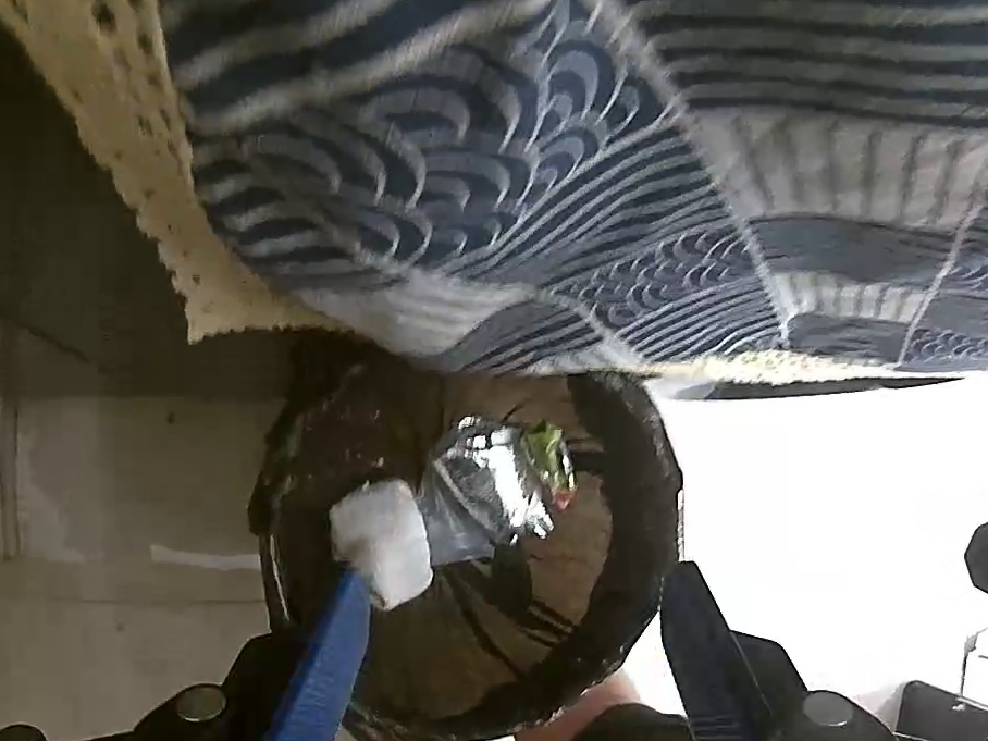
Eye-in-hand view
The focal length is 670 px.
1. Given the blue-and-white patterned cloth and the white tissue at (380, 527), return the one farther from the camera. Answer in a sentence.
The white tissue sits farther back.
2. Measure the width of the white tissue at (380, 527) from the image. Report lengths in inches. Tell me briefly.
Roughly 2.3 inches.
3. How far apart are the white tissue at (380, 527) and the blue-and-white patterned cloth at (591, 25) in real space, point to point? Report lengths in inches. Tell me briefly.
~13.8 inches
